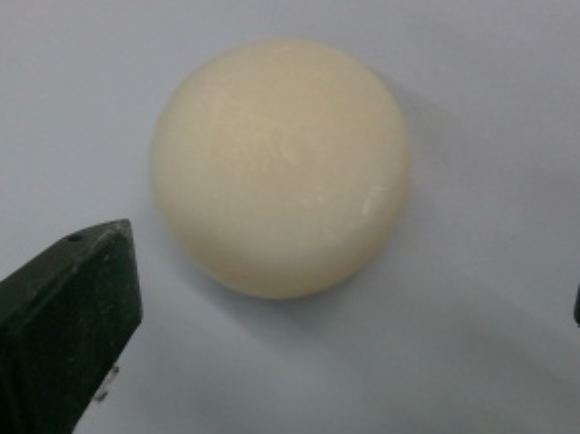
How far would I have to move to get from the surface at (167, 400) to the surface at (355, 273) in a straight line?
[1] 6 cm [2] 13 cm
1
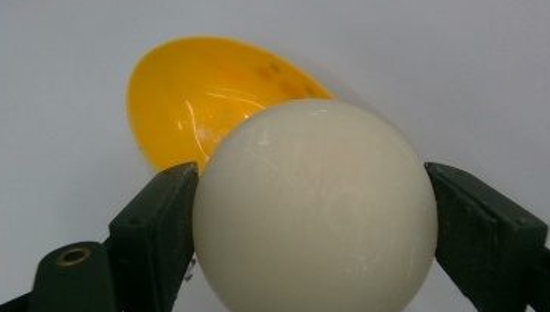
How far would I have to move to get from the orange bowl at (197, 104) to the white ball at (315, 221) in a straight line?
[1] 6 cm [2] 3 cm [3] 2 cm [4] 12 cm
4
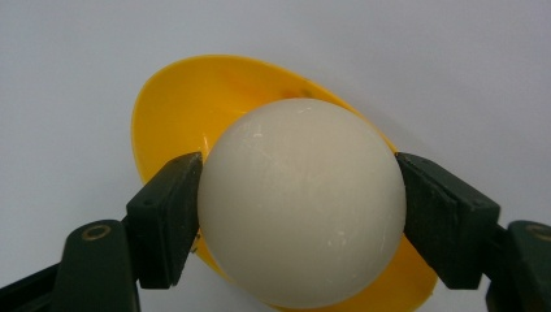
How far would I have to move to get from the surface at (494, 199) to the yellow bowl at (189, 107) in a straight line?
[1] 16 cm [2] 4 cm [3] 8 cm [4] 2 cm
1
